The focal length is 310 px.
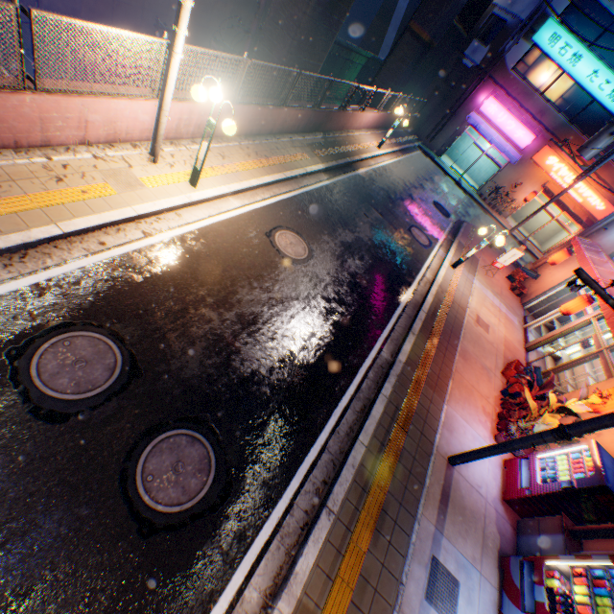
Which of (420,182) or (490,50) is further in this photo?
(490,50)

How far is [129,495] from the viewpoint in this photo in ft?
12.8

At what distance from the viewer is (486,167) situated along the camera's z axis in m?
27.3

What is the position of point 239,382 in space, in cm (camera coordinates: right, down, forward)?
(-122, 136, 554)

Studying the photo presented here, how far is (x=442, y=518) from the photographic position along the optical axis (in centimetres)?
591

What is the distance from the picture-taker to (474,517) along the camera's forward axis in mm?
6328

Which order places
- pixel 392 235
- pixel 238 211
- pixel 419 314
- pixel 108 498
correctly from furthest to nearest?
pixel 392 235, pixel 419 314, pixel 238 211, pixel 108 498

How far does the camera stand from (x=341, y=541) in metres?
4.71

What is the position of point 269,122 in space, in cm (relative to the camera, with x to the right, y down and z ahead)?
(-132, -643, 1069)

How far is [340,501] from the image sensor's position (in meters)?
5.05

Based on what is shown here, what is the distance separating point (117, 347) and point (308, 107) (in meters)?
11.4

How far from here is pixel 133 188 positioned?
652 centimetres

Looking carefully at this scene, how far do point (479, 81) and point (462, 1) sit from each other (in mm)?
5020

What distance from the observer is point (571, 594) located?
5000 millimetres

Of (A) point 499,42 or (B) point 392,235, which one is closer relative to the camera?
(B) point 392,235

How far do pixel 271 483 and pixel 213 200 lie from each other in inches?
259

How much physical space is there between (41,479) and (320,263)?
716cm

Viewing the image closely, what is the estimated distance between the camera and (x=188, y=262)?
645 cm

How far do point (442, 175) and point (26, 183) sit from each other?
25743 mm

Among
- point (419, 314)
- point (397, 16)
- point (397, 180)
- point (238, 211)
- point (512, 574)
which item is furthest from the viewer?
point (397, 16)

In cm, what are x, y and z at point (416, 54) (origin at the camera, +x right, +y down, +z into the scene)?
(728, -1676, 2036)

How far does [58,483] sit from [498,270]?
1938 centimetres

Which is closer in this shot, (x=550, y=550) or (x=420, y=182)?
(x=550, y=550)
